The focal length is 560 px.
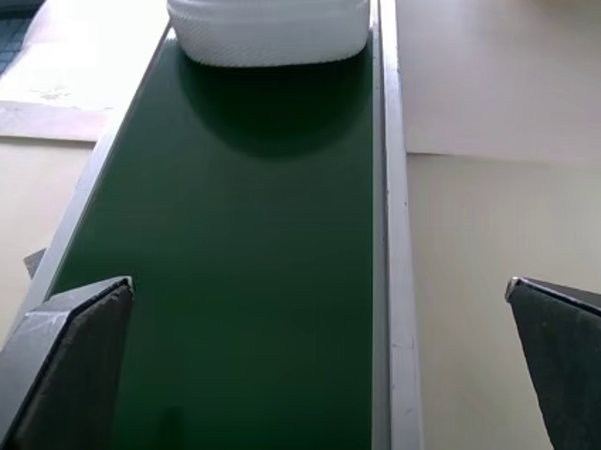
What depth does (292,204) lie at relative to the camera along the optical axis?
0.483ft

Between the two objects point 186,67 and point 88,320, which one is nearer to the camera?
point 88,320

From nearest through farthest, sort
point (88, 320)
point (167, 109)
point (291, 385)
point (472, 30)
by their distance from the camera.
1. point (88, 320)
2. point (291, 385)
3. point (167, 109)
4. point (472, 30)

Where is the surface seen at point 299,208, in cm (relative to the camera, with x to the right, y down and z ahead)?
(0.0, -0.4, 14.6)

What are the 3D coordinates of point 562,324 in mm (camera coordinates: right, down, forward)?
(41, 16, 87)

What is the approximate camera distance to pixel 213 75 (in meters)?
0.191

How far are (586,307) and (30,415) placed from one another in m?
0.075

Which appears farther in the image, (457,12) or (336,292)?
(457,12)

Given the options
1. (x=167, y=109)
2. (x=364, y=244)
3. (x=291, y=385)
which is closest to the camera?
(x=291, y=385)

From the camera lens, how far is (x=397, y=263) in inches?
5.25

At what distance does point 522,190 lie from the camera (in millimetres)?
241

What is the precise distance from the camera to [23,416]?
57 millimetres

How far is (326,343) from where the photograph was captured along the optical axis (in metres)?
0.119

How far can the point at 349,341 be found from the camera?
119 millimetres

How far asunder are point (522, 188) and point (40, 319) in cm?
21.4

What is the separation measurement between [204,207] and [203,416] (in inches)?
2.36

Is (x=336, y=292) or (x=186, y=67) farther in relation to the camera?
(x=186, y=67)

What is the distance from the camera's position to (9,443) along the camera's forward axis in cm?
5.5

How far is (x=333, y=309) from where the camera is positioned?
0.409ft

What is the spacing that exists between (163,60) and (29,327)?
0.145 meters

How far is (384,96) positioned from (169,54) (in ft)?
0.255

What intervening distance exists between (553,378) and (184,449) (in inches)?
2.58

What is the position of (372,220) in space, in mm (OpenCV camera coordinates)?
(18, -1, 142)
